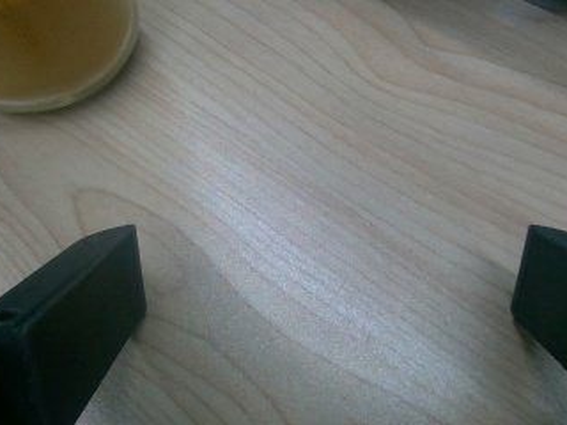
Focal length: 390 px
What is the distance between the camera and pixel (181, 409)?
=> I'd estimate 77 mm.
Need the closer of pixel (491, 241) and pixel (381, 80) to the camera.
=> That's pixel (491, 241).
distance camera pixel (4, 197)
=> Around 101 mm.
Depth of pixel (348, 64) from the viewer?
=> The camera is 119 mm from pixel (348, 64).
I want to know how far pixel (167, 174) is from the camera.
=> Estimated at 102 mm.
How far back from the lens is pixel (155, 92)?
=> Looks like 116 mm.
